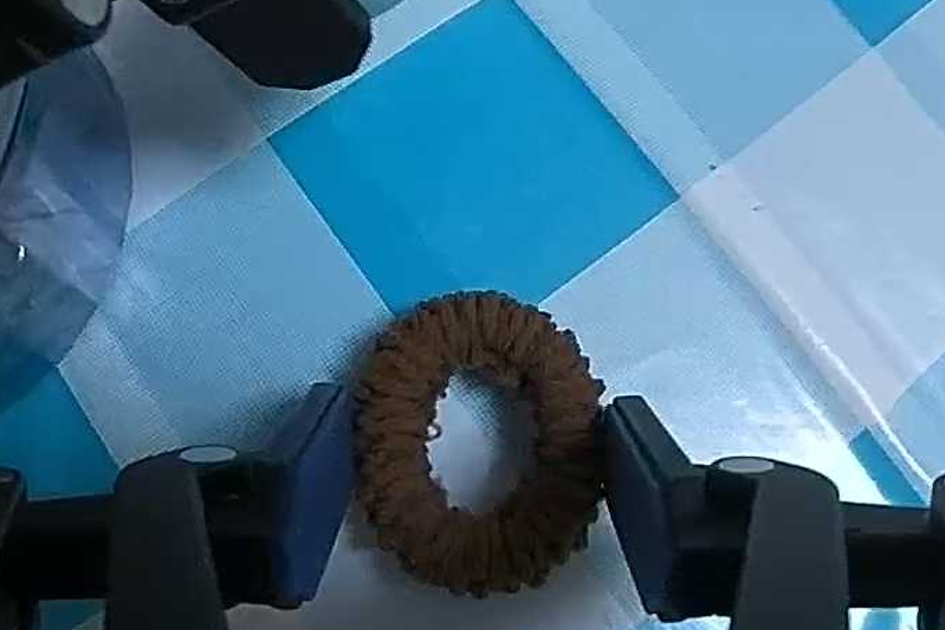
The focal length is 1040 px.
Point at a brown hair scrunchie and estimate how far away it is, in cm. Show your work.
Location: (504, 342)
Endpoints: (474, 293), (484, 594)
Span in the image = √((484 - 474)² + (594 - 293)²) = 301 px
Real span ≈ 4.9 cm
Distance = focal length · real span / span in the image = 1040 · 4.9 / 301 = 16.9 cm
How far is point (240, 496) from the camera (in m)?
0.11
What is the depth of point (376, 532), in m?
0.16
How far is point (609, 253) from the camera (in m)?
0.19
